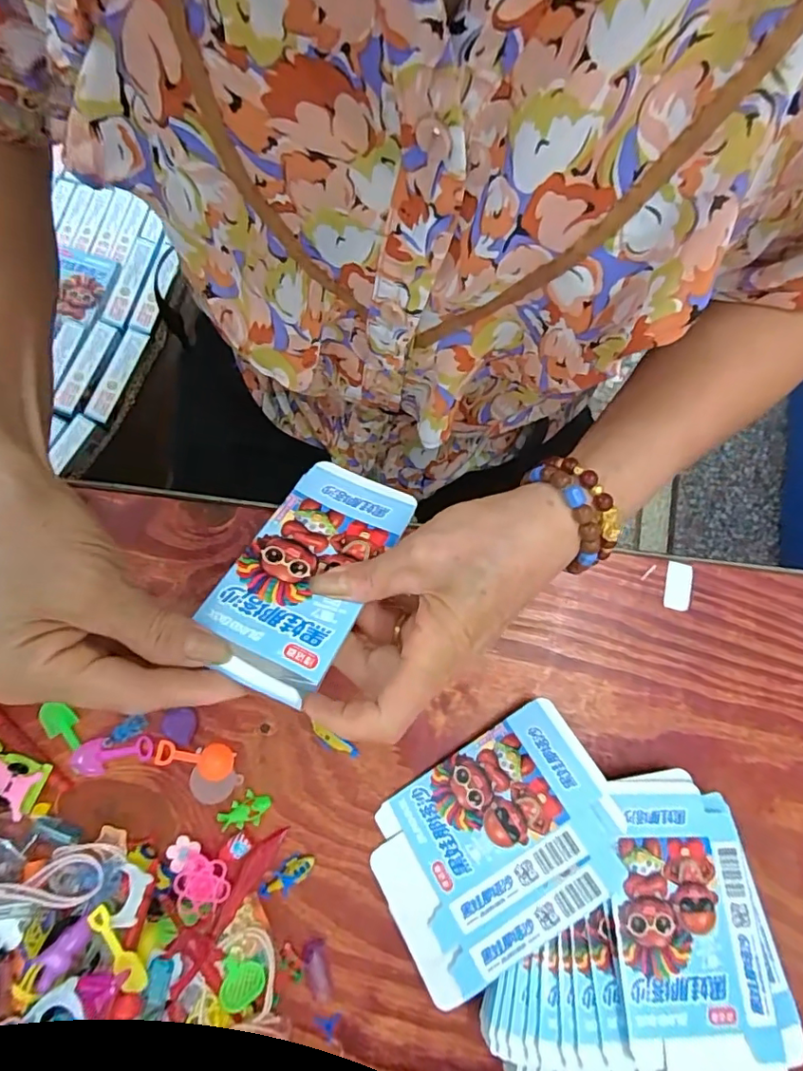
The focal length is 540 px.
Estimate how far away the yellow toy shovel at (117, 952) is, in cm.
29.7
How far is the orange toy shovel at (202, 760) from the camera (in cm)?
34.5
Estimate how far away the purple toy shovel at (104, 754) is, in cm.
33.9
